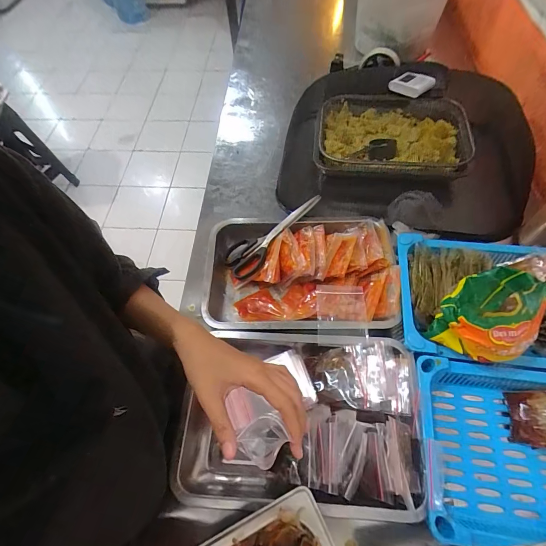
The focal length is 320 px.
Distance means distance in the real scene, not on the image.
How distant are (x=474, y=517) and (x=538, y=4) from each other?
3.021 feet

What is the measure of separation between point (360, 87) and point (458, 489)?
707 mm

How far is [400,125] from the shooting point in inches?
27.13

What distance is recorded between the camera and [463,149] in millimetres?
652

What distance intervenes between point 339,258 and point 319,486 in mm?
314

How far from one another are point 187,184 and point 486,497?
180.8cm

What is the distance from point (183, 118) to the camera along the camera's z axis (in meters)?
2.214

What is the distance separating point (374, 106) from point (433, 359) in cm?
54.9

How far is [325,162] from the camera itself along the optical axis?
641 millimetres

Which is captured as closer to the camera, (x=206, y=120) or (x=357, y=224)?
(x=357, y=224)

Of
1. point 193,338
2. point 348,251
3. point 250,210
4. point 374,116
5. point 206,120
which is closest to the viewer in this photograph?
point 193,338

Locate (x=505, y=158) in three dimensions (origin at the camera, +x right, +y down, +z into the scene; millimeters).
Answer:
(414, -204, 573)

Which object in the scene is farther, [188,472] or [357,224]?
[357,224]

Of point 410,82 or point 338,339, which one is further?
point 410,82

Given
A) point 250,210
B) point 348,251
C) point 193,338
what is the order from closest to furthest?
point 193,338
point 348,251
point 250,210

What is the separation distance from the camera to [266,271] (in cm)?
53.4

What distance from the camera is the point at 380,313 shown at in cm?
48.1

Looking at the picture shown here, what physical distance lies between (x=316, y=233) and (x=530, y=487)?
43.8 cm

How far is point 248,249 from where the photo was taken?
1.839 feet

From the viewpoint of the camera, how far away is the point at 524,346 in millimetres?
370

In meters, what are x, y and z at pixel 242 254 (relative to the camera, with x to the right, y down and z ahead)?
(-0.052, -0.033, 0.557)

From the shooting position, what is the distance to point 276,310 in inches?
20.11

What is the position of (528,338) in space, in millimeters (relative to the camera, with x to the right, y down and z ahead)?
(291, 74, 366)
